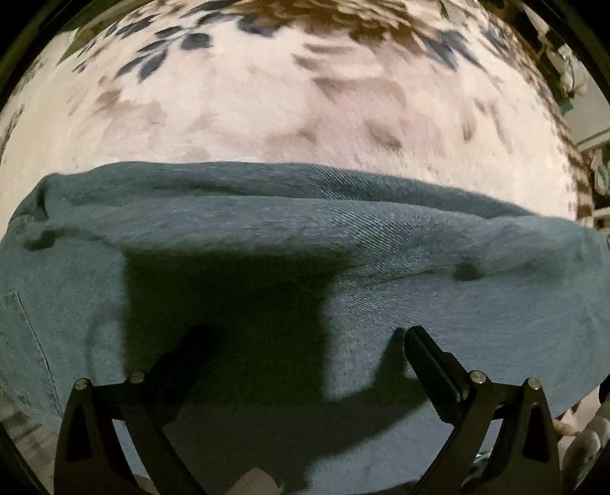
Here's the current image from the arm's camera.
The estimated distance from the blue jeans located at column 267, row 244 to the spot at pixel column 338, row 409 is 0.085 metres.
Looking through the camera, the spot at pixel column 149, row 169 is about 0.082 metres away.
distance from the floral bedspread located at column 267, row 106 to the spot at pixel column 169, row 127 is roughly 0.050 metres
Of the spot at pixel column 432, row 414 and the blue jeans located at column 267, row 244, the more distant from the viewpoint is the spot at pixel column 432, row 414.
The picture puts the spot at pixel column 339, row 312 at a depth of 0.098 metres.
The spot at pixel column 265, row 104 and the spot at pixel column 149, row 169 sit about 0.060 metres from each other.
